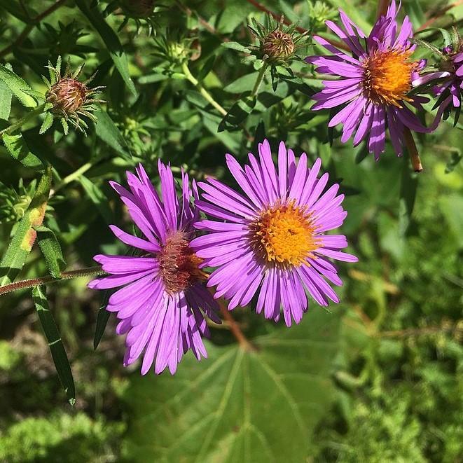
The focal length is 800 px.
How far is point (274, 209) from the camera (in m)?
0.176
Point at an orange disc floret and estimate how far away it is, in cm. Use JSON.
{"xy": [389, 76], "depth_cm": 17.7}
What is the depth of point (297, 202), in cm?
17.7
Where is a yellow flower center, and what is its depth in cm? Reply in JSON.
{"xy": [284, 235], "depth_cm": 17.4}
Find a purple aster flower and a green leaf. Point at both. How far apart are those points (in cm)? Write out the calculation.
Purple aster flower: pixel (157, 275), depth ≈ 16.6 cm
Green leaf: pixel (54, 342), depth ≈ 17.0 cm
Gap across the image ≈ 2.7 cm
Depth gap = 17.0 - 16.6 = 0.4 cm
Distance = sqrt(gap across the image^2 + depth gap^2) = sqrt(2.7^2 + 0.4^2) = 2.7 cm
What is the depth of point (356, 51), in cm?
17.9
